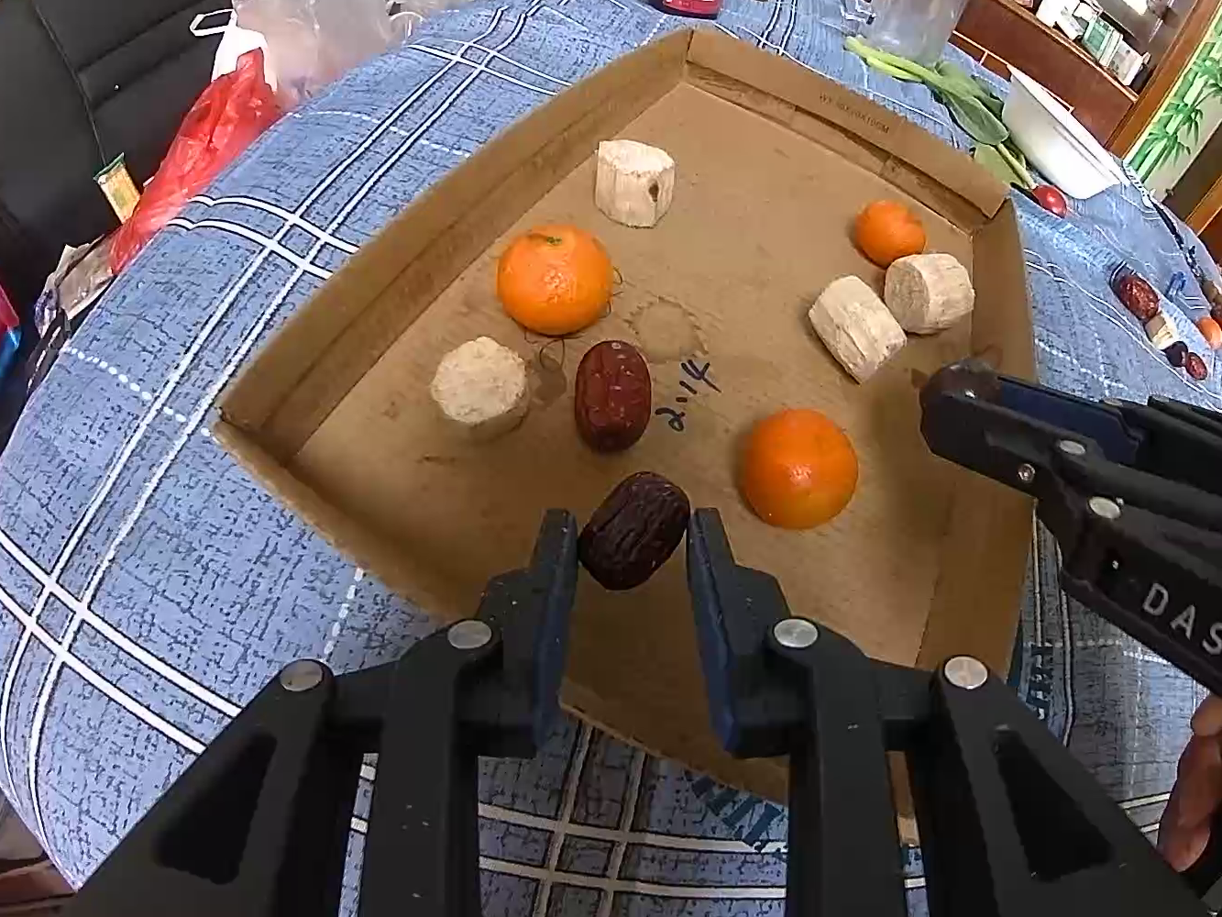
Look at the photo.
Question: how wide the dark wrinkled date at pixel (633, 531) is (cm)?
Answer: 1.9 centimeters

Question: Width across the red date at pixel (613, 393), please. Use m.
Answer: 0.021 meters

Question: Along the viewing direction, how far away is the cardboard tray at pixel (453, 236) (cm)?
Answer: 17.7 centimeters

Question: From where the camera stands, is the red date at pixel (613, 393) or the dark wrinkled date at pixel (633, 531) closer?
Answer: the dark wrinkled date

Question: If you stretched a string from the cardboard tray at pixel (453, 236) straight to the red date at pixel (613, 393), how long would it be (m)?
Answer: 0.079 meters

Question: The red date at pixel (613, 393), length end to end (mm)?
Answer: 32 millimeters

